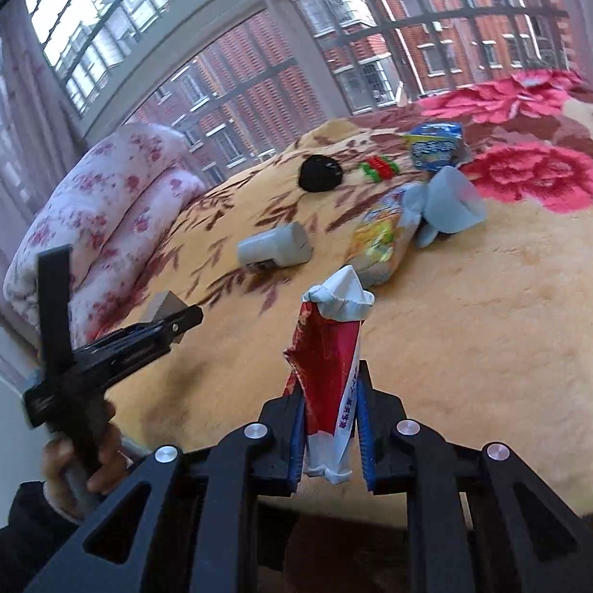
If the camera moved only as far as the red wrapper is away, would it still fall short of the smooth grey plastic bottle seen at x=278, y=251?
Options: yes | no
yes
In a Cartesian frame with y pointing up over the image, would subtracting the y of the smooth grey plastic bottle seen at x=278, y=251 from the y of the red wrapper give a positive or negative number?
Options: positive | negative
negative
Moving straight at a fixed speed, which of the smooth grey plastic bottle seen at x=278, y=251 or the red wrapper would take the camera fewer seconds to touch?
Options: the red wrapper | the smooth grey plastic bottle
the red wrapper
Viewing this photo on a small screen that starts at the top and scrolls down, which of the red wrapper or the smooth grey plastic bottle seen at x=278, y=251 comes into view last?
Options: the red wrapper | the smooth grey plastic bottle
the red wrapper
